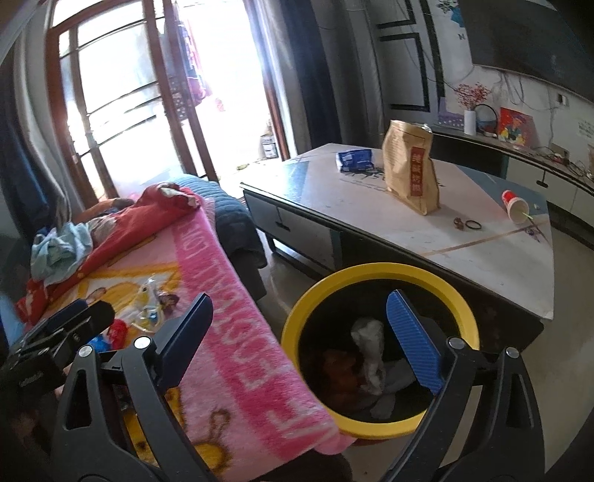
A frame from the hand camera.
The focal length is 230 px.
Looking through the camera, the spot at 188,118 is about 1.426 meters away.
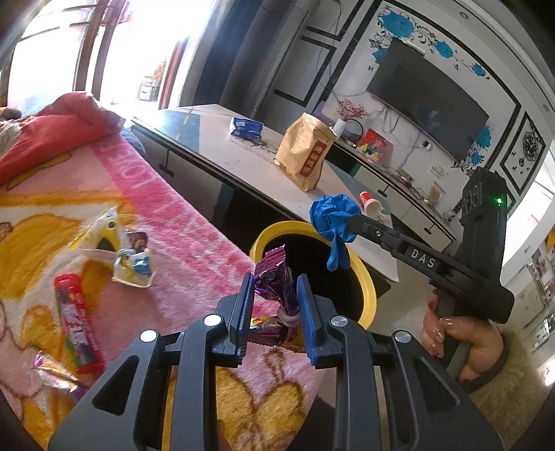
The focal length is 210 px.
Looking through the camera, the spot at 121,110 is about 1.696 meters away.
